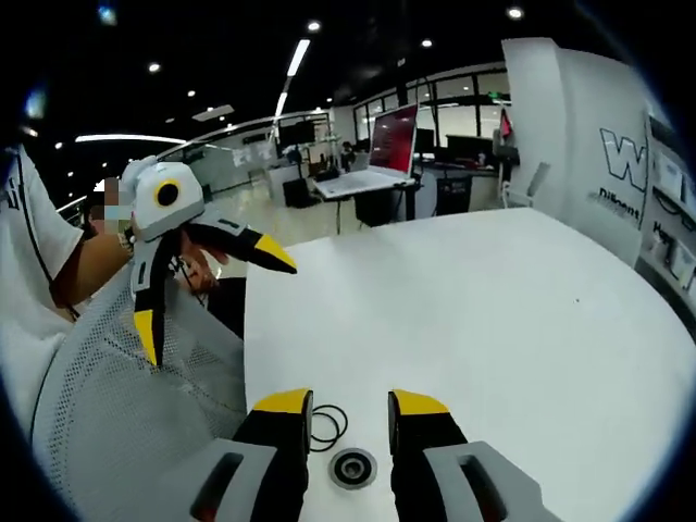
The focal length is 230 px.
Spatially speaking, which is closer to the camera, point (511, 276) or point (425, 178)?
point (511, 276)

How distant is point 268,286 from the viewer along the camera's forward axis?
0.419m

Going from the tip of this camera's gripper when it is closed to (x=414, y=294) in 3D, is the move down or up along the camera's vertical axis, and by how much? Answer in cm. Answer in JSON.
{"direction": "up", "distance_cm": 3.3}

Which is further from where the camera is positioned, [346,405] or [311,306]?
[311,306]

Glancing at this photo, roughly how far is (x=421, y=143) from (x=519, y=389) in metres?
2.653

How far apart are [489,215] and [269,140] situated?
204.95 inches

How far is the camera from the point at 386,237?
0.563 meters

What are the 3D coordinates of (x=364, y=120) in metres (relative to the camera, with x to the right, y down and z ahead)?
(0.326, -3.621, 4.415)

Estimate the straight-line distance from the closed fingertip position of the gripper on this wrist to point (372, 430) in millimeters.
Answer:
114

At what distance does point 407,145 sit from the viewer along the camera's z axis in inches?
22.08

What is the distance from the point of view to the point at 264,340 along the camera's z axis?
30.4cm

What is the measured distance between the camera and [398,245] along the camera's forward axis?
0.527 m

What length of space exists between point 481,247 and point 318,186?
0.538 meters

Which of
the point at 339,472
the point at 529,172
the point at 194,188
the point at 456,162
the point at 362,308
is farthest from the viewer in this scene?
the point at 456,162

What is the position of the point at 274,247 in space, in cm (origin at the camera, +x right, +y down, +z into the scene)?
(-7.4, -2.9, 21.3)

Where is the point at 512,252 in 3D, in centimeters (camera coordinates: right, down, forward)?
(40.2, -6.0, 46.6)

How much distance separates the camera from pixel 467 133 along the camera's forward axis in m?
2.606

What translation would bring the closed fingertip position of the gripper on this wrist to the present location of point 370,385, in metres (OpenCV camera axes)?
(0.018, 0.060, 0.113)

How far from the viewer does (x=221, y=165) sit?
13.948 feet

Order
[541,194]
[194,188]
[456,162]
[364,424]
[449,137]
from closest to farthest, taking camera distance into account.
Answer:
[194,188]
[364,424]
[541,194]
[456,162]
[449,137]

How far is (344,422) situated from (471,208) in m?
2.314

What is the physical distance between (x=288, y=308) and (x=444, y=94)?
410.9 centimetres

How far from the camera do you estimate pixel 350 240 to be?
22.28 inches

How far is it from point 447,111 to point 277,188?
3081mm

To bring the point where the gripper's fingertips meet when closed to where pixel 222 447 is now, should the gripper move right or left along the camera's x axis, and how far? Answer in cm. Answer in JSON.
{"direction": "left", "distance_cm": 4.4}

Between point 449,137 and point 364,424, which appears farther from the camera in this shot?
point 449,137

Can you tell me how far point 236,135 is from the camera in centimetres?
407.6
